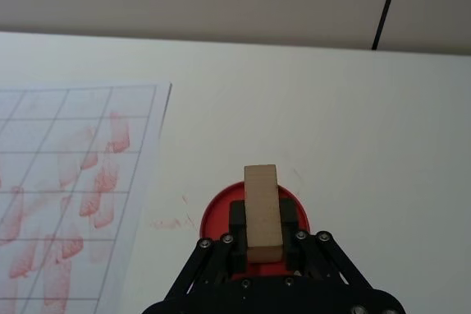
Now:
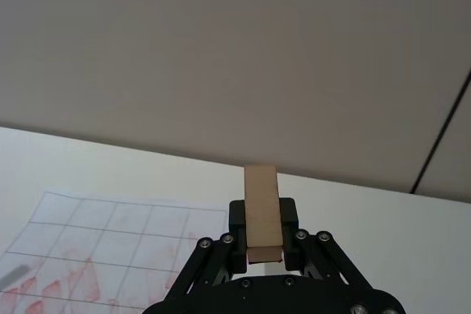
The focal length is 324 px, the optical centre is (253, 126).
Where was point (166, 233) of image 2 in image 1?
[84, 114]
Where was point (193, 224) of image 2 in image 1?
[116, 104]
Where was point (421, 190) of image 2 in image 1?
[382, 44]
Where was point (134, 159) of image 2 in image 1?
[47, 44]
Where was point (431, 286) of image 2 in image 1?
[391, 138]
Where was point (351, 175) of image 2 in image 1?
[302, 35]
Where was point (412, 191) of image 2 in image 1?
[373, 46]
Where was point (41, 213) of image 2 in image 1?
out of view
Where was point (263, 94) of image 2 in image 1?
out of view
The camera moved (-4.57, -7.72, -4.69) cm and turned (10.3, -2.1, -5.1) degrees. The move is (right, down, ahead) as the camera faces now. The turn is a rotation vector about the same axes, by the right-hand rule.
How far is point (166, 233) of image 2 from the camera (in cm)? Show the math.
In image 1: (84, 114)
Lens distortion: small
Without the rotation = (84, 114) rotated by (-10.3, 2.1, 5.1) degrees = (97, 158)
Disparity in y = 158 − 233 = -75 px
Pixels from centre = 158 − 126 = 32 px
Depth = (focal length × move down − pixels from centre × move ahead) / disparity = (324 × (-7.72) − 32 × (-4.69)) / (-75) = (-2501.28 − (-150.08)) / (-75) = -2351.2 / (-75) = 31.3 cm
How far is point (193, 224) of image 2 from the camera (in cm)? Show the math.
In image 1: (116, 104)
Lens distortion: small
Without the rotation = (116, 104) rotated by (-10.3, 2.1, 5.1) degrees = (130, 151)
Disparity in y = 151 − 224 = -73 px
Pixels from centre = 151 − 126 = 25 px
Depth = (focal length × move down − pixels from centre × move ahead) / disparity = (324 × (-7.72) − 25 × (-4.69)) / (-73) = (-2501.28 − (-117.25)) / (-73) = -2384.03 / (-73) = 32.7 cm
